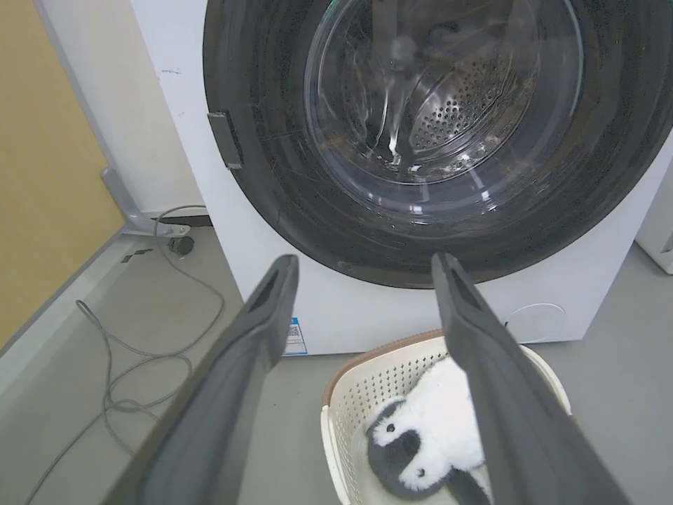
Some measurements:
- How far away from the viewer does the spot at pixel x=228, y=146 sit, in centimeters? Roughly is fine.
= 37
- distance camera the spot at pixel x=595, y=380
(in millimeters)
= 570
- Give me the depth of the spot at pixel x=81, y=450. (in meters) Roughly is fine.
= 0.63
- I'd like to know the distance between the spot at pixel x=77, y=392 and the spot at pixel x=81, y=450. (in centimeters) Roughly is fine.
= 14
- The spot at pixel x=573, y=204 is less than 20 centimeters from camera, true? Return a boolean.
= false
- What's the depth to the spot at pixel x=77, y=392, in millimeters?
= 736
